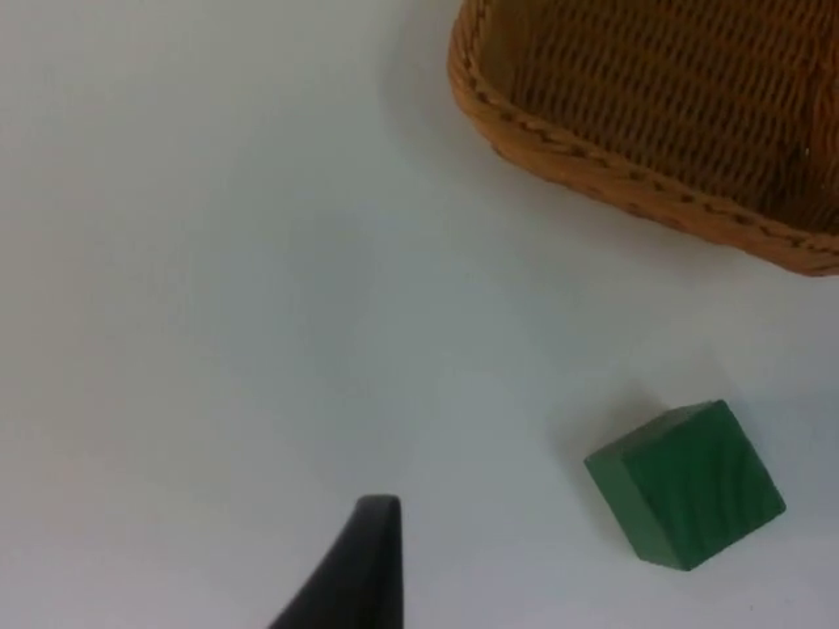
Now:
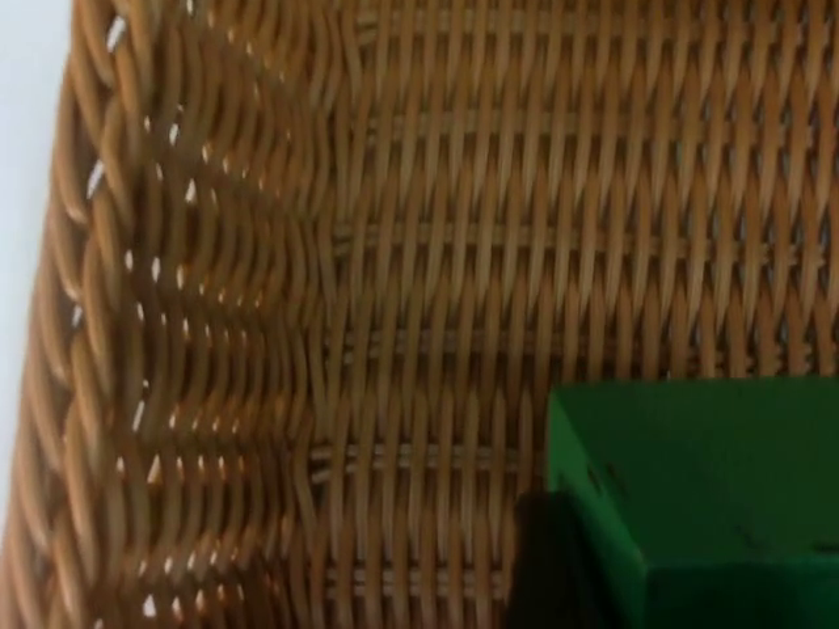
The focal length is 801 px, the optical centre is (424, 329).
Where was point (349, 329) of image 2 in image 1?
out of view
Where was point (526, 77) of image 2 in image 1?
out of view
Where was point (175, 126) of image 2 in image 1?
out of view
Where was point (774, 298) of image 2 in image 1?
[741, 43]
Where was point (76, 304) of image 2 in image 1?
out of view
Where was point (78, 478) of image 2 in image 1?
out of view
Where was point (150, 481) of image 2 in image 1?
out of view
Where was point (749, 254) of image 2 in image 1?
[737, 24]
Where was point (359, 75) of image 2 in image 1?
out of view
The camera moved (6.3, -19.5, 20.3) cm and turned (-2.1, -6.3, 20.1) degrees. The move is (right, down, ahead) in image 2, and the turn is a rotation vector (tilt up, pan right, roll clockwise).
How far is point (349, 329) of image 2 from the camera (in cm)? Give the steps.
Same point in image 1: out of view, so can't triangulate
Depth by eye ≈ 17.0 cm
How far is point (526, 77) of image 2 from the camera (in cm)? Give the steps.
Same point in image 1: out of view, so can't triangulate
Depth by eye ≈ 17.6 cm
